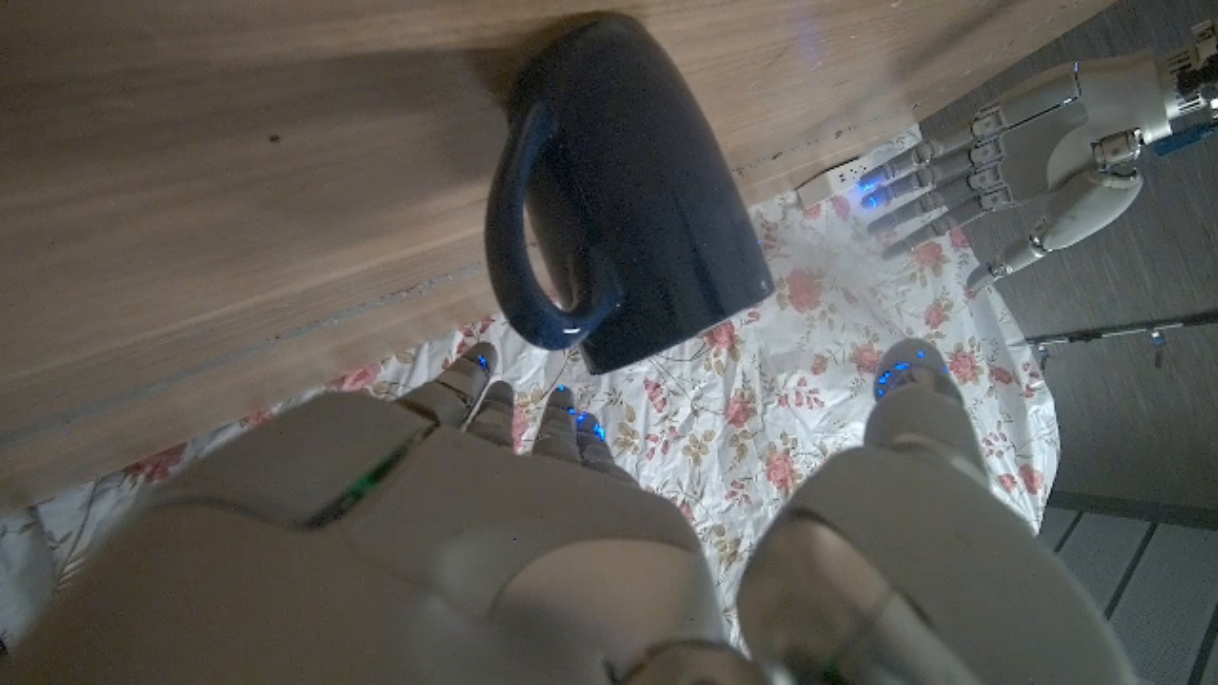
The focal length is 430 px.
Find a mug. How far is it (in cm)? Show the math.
Position in the image: (619, 181)
Edge pixels: (534, 57), (664, 349)
Size in the image = √((664 − 534)² + (349 − 57)²) = 320 px
True size ≈ 10.1 cm
Depth = focal length × true size / size in the image = 430 × 10.1 / 320 = 13.6 cm
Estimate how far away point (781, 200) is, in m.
0.811
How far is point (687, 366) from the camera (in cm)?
67.9
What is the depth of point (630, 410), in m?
0.642
